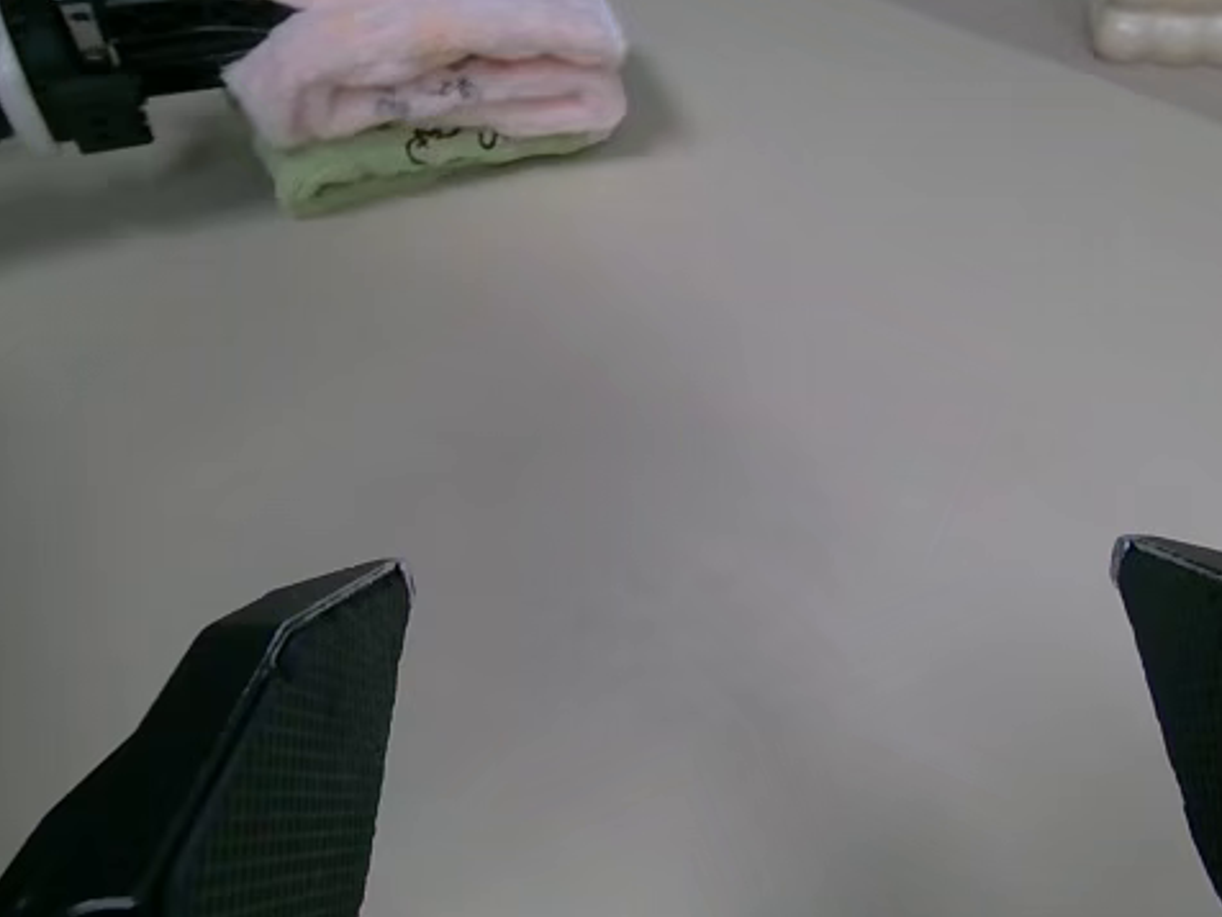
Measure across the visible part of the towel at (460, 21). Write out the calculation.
Actual size ≈ 14.1 cm
Endpoints: (274, 28), (615, 17)
Apparent size = √((615 − 274)² + (28 − 17)²) = 341 px
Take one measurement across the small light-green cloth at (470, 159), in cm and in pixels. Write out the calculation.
Actual size ≈ 13.9 cm
Endpoints: (273, 179), (587, 148)
Apparent size = √((587 − 273)² + (179 − 148)²) = 316 px
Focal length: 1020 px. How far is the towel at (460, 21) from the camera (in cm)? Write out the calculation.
Distance from the camera = focal length × actual size / apparent size = 1020 × 14.1 / 341 = 42.2 cm
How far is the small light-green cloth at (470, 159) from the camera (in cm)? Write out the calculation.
Distance from the camera = focal length × actual size / apparent size = 1020 × 13.9 / 316 = 44.9 cm
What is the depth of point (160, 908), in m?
0.055
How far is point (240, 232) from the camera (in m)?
0.435
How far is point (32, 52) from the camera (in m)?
0.370
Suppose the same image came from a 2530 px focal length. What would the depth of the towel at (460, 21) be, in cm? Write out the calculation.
Distance from the camera = focal length × actual size / apparent size = 2530 × 14.1 / 341 = 104.6 cm
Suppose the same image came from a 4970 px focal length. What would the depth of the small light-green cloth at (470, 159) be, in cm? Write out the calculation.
Distance from the camera = focal length × actual size / apparent size = 4970 × 13.9 / 316 = 218.6 cm
